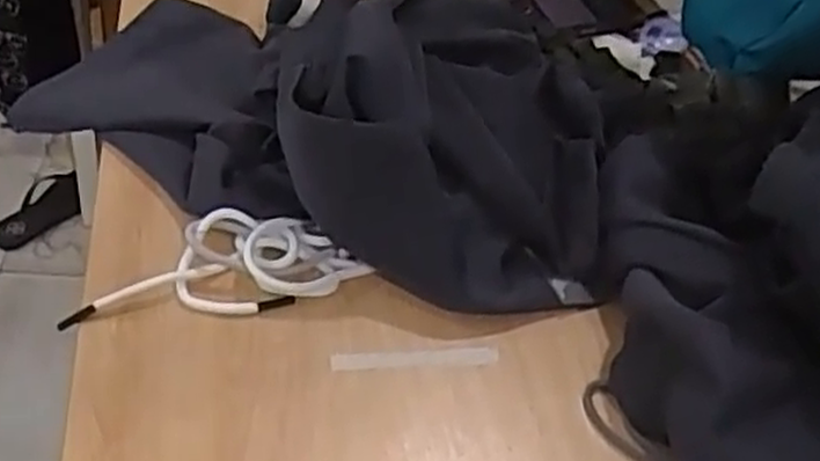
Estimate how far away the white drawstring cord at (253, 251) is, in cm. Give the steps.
Endpoints: (59, 328), (371, 269)
Physical span ~ 19.2 cm
Span in pixels = sqrt((371 - 59)**2 + (328 - 269)**2) = 318 px
Focal length ~ 910 px
Distance from the camera = focal length * physical span / span in pixels = 910 * 19.2 / 318 = 54.9 cm
